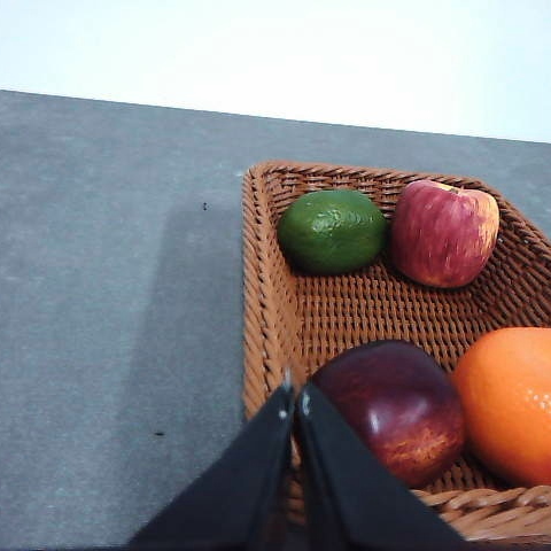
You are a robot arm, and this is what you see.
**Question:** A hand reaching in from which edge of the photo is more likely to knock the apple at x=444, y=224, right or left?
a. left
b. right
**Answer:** b

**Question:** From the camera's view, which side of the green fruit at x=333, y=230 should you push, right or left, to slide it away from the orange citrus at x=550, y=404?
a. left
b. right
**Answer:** b

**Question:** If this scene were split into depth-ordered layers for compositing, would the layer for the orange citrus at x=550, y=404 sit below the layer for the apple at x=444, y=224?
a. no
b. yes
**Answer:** a

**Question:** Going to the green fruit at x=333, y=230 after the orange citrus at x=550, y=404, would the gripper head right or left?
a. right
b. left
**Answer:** b

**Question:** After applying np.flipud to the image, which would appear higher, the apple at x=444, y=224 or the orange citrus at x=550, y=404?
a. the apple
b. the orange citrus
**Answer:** b

